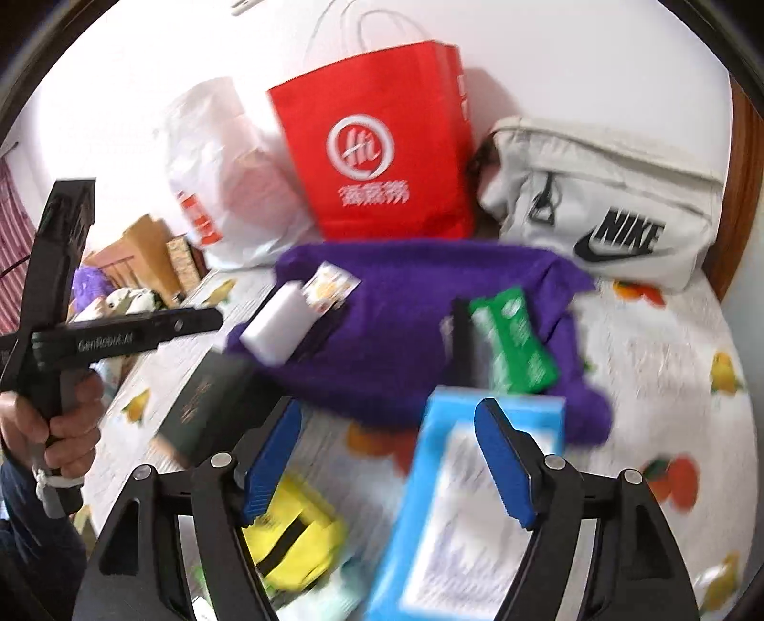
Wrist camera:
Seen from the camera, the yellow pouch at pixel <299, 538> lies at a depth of 5.8 in.
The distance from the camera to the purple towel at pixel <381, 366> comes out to 10.9 in.
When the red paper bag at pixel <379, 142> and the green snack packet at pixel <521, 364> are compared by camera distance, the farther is the red paper bag.
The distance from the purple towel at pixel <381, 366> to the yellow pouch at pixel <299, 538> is 6.7 in.
